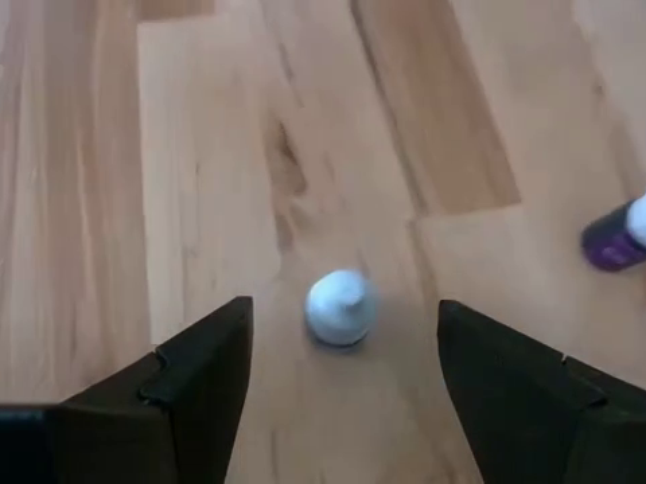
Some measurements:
<question>Is the small white-capped food coloring bottle seen at (339, 308) further back in the scene than the spot at (326, 71)? True or false?</question>
<answer>False</answer>
<question>At what distance from the camera does the spot at (18, 305) appear?</question>
<answer>I'd say 14 cm.</answer>
<question>hey which is further back, the spot at (467, 426) or the spot at (490, 145)</question>
<answer>the spot at (490, 145)</answer>
<question>Distance of the spot at (296, 354) from the lens?</question>
<answer>That's 14 cm.</answer>
